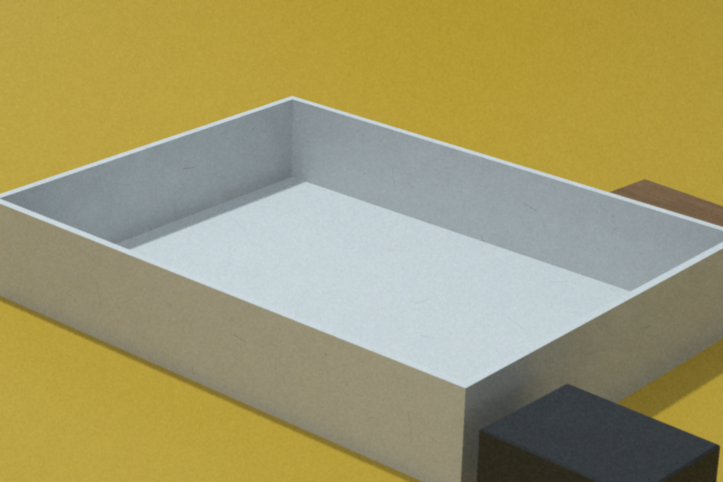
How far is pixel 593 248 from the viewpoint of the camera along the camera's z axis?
0.934m

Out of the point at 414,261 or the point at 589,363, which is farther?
the point at 414,261

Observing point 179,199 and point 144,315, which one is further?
point 179,199

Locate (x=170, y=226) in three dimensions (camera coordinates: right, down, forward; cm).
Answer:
(-9.7, -0.7, 98.7)

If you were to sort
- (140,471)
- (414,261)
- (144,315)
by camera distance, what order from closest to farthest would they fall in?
(140,471) → (144,315) → (414,261)

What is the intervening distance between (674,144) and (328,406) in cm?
41.4

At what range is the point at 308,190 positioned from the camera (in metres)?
1.037

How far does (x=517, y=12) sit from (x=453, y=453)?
68.1 centimetres

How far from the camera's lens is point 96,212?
0.948m

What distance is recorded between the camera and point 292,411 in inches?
31.44

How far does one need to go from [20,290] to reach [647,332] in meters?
0.289

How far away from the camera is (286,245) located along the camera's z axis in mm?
967

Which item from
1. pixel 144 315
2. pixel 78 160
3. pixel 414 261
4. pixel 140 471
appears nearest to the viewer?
pixel 140 471

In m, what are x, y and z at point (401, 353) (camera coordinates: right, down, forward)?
(0.017, 0.050, 0.858)

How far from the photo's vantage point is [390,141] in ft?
3.283

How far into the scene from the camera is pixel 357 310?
898 millimetres

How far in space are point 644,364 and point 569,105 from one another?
38.0cm

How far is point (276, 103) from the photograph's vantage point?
103.1 cm

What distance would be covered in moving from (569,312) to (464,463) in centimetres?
17.5

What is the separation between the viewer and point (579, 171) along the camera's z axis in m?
1.084

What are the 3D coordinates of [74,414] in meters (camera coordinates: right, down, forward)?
(-0.119, 0.072, 0.804)

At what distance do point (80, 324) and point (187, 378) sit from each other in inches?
2.70

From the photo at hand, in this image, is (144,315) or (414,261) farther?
(414,261)
